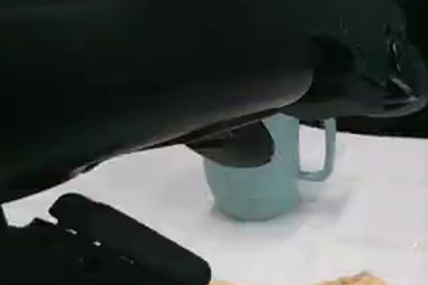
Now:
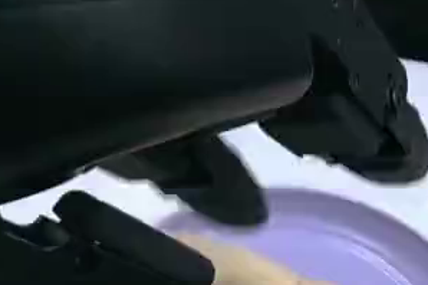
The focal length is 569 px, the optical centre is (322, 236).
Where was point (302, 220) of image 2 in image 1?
out of view
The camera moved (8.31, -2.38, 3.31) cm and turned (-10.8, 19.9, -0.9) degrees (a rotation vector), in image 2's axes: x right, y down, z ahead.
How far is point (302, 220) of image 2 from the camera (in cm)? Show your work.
Same point in image 1: out of view, so can't triangulate
Depth ≈ 34.0 cm
